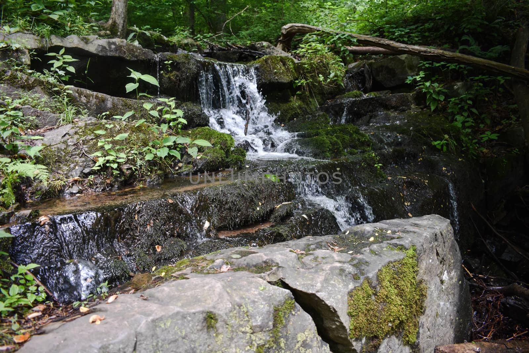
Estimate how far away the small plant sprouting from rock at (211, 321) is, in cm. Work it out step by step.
Opposite edges: (210, 311), (210, 329)
Actual size ≈ 9.2 cm
Apparent size = 329 - 311 = 18 px
Focal length ≈ 320 px
Distance = focal length · actual size / apparent size = 320 · 9.2 / 18 = 163.6 cm
